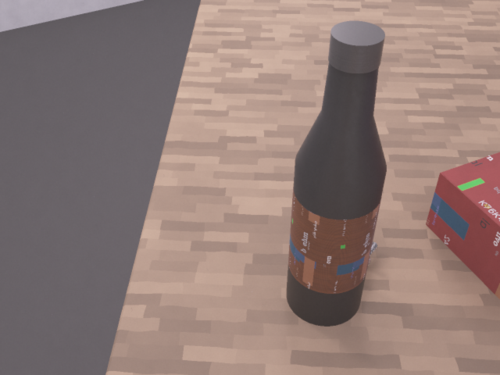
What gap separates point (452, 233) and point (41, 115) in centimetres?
191.5

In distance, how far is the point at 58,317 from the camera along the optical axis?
149.7 cm

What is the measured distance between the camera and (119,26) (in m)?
2.689

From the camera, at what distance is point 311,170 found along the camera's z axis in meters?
0.377

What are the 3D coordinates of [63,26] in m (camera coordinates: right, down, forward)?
(-0.836, -0.723, 2.688)

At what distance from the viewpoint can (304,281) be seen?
0.439m

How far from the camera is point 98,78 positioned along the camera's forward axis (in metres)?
2.352

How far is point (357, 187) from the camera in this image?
0.371 m

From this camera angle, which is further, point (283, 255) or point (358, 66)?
point (283, 255)

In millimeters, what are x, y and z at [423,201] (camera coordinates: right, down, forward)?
(166, 13, 571)

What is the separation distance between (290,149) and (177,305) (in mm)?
227

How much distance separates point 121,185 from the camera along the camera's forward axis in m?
1.874

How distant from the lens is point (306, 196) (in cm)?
38.8

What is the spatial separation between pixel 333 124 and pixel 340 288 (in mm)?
135

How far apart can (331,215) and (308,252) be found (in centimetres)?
4.4

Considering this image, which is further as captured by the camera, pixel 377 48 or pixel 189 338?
pixel 189 338

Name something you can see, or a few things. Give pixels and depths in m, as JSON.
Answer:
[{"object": "bottle", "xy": [338, 183], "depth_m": 0.370}]

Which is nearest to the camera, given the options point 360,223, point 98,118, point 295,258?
point 360,223
